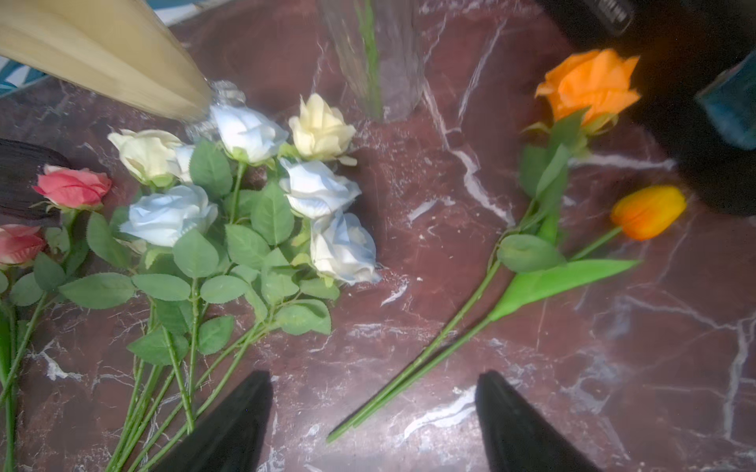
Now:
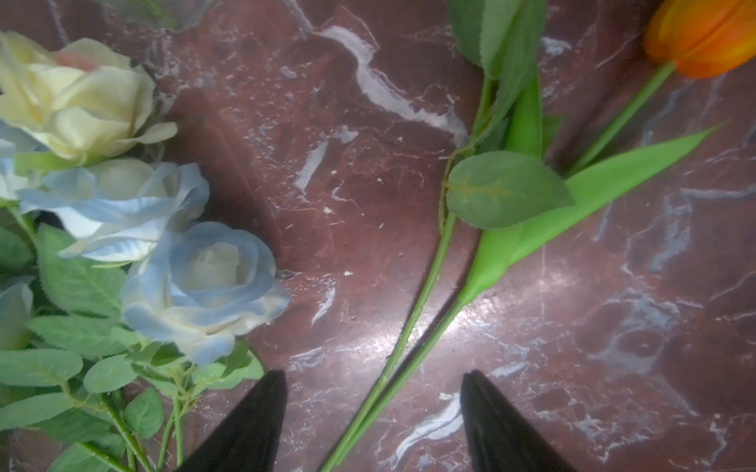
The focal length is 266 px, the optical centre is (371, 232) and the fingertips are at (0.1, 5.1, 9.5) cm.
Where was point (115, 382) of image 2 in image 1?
[217, 296]
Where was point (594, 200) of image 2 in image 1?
[576, 278]
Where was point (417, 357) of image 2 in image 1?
[446, 351]
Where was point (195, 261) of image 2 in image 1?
[350, 228]
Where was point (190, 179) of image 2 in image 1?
[357, 189]
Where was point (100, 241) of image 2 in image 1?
[312, 197]
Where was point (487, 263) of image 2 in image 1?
[511, 297]
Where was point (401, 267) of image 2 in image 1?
[455, 286]
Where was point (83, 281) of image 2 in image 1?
[271, 216]
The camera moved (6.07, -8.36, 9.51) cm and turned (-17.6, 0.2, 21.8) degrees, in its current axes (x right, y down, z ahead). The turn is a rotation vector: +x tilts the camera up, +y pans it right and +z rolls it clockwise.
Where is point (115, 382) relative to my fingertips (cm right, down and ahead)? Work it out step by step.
Same point in image 1: (217, 296)
Lens distortion: small
With the camera's turn undone = (217, 296) rotated by (17.6, -0.2, -21.8) degrees = (242, 265)
Disparity in x = 242 - 115 = 127 px
Pixels from centre = 242 - 371 = -129 px
Depth = (focal length * move right - pixels from centre * move ahead) / disparity = (266 * 6.07 - (-129) * 9.51) / 127 = (1614.62 - (-1226.79)) / 127 = 2841.41 / 127 = 22.4 cm
Right of the camera ≈ -21.6 cm
Down from the camera ≈ 11.9 cm
From the fingertips = (right, down, depth) - fingertips = (-21.6, 11.9, 22.4) - (0.1, 5.1, 9.5) = (-21.7, 6.8, 12.9) cm
Would the fingertips close on that exact spot? no
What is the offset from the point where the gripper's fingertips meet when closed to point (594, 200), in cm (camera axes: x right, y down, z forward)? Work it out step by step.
Same point in image 1: (576, 278)
Lens distortion: small, but non-square pixels can throw off triangulation
Depth ≈ 11.8 cm
Right of the camera = (x - centre x) * depth / focal length = (594 - 371) * 11.8 / 266 = 9.9 cm
Down from the camera = (y - centre y) * depth / focal length = (200 - 232) * 11.8 / 266 = -1.4 cm
From the fingertips = (right, down, depth) - fingertips = (9.9, -1.4, 11.8) - (0.1, 5.1, 9.5) = (9.8, -6.5, 2.3) cm
Would the fingertips close on that exact spot? no
